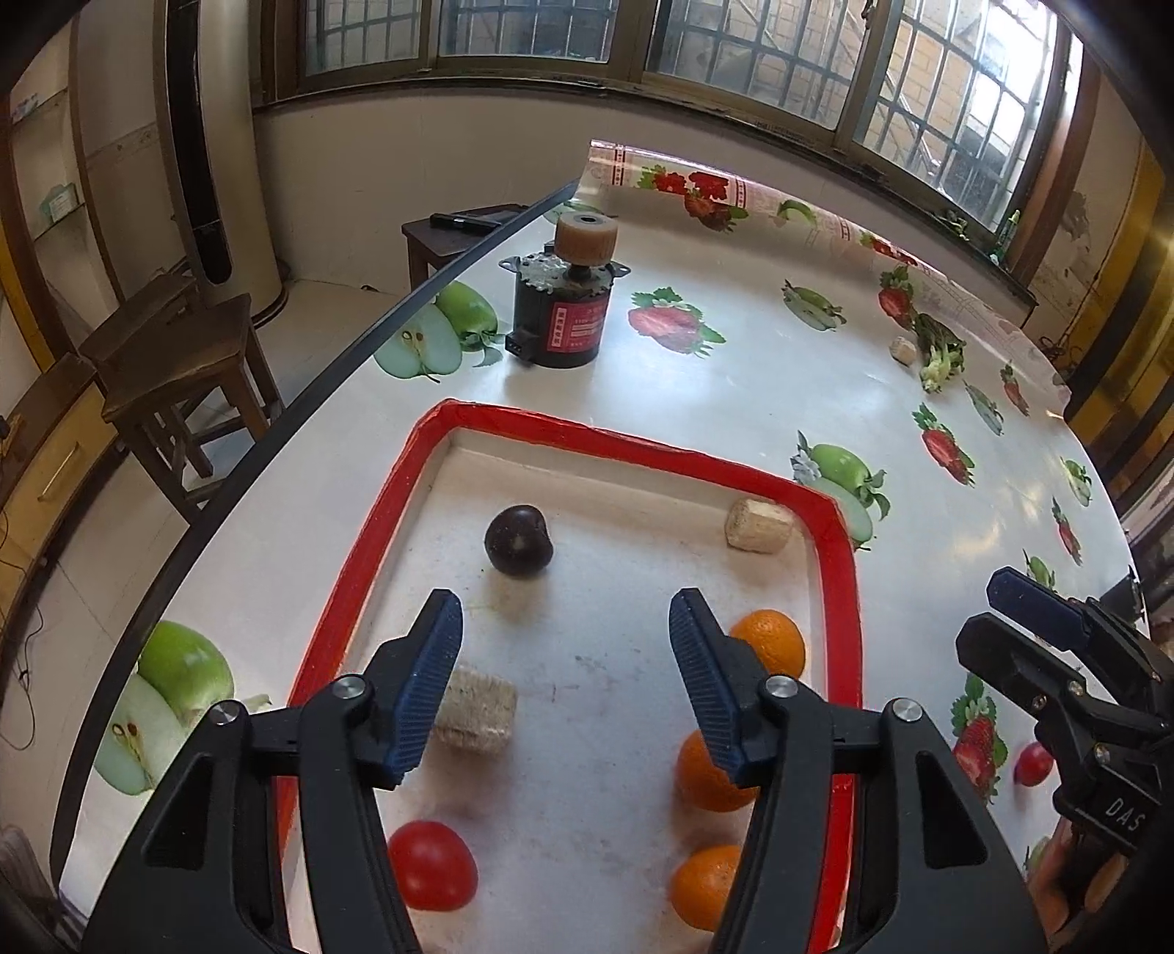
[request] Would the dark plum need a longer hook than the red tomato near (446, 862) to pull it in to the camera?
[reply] yes
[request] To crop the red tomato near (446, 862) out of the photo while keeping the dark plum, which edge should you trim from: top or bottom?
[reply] bottom
